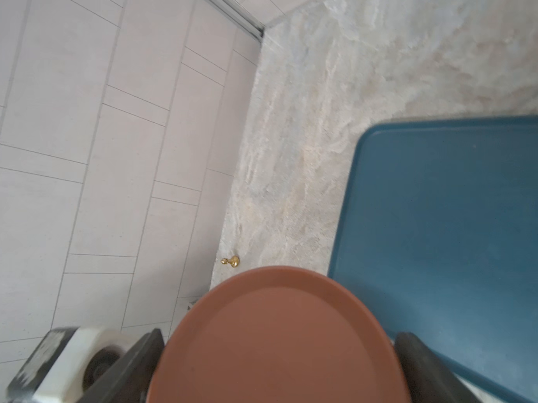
1. What translation, sideways and vertical only, points the jaws at the lid seen at (280,344), in inches?
0.0 inches right and 0.4 inches up
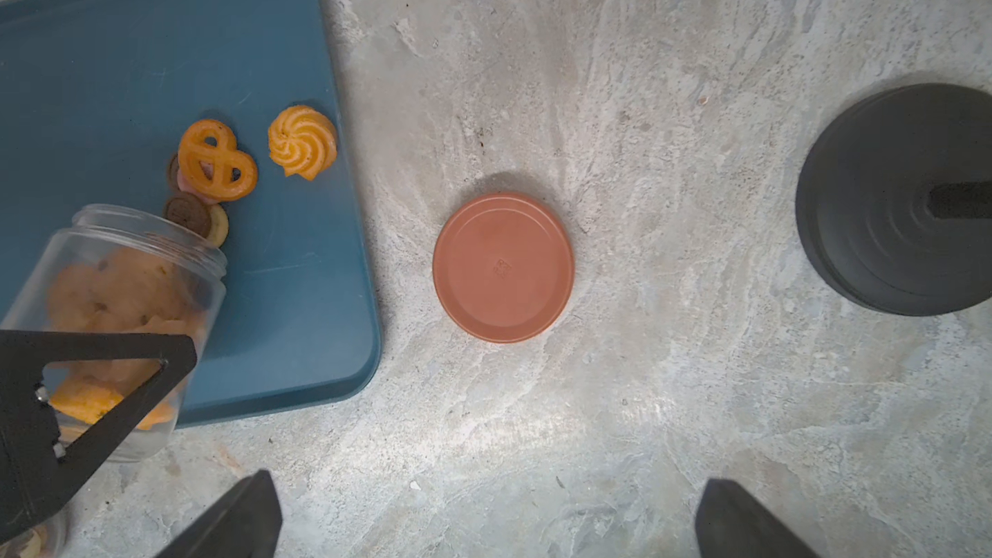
2. What translation, sideways and vertical only, points the jaws at the blue tray seen at (58,32), in inches?
11.1 inches left and 2.5 inches up
